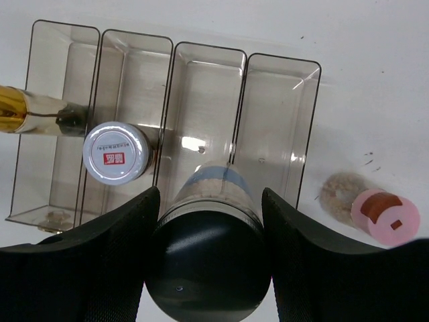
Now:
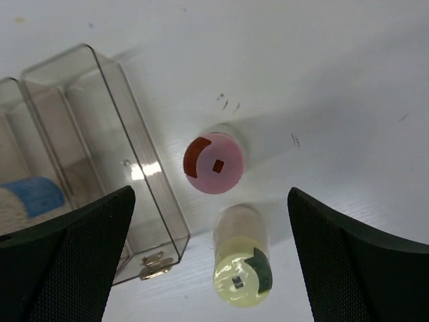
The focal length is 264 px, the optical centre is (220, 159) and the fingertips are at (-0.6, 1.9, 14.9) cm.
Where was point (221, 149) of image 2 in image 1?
[406, 214]
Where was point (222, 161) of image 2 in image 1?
[401, 222]
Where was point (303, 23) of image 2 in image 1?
out of view
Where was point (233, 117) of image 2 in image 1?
[370, 174]
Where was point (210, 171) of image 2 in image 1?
[388, 225]
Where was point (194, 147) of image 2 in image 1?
[382, 199]
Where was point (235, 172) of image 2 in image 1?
[406, 235]
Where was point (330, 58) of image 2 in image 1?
out of view
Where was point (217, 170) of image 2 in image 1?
[393, 227]
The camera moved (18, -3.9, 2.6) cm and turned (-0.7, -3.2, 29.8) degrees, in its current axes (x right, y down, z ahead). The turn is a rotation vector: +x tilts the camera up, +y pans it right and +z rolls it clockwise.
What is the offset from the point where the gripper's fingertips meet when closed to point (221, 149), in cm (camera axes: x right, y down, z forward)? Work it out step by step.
Same point in image 1: (406, 214)
Lens distortion: small
With the camera's turn undone = (406, 214) rotated by (0.7, 3.2, -29.8) degrees = (431, 105)
Shift in x = 431 − 221 = 210 px
Pixels from centre = 431 − 220 = 211 px
Depth = (focal length × move right − pixels from centre × move ahead) / shift = (264 × 18 − 211 × 2.6) / 210 = (4752 − 548.6) / 210 = 4203.4 / 210 = 20.0 cm
Right of the camera = (x − centre x) × depth / focal length = (221 − 220) × 20.0 / 264 = 0.1 cm
Down from the camera = (y − centre y) × depth / focal length = (149 − 159) × 20.0 / 264 = -0.8 cm
From the fingertips = (right, down, depth) − fingertips = (0.1, -0.8, 20.0) − (-0.6, 1.9, 14.9) = (0.7, -2.7, 5.1) cm
Would closing now pinch that exact spot? no
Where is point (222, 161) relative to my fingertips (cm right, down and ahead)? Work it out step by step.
Same point in image 1: (401, 222)
Lens distortion: small
With the camera's turn undone = (401, 222) rotated by (0.7, 3.2, -29.8) degrees = (430, 115)
Shift in x = 430 − 222 = 208 px
Pixels from centre = 430 − 220 = 210 px
Depth = (focal length × move right − pixels from centre × move ahead) / shift = (264 × 18 − 210 × 2.6) / 208 = (4752 − 546) / 208 = 4206 / 208 = 20.2 cm
Right of the camera = (x − centre x) × depth / focal length = (222 − 220) × 20.2 / 264 = 0.2 cm
Down from the camera = (y − centre y) × depth / focal length = (161 − 159) × 20.2 / 264 = 0.2 cm
From the fingertips = (right, down, depth) − fingertips = (0.2, 0.2, 20.2) − (-0.6, 1.9, 14.9) = (0.8, -1.7, 5.3) cm
Would closing now pinch that exact spot? no
